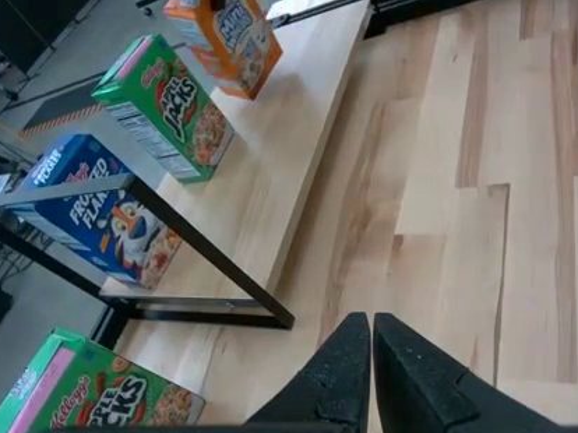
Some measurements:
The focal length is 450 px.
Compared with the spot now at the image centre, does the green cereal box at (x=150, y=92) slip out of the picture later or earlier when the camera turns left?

later

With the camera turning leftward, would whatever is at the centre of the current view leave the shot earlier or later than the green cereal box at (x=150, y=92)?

earlier

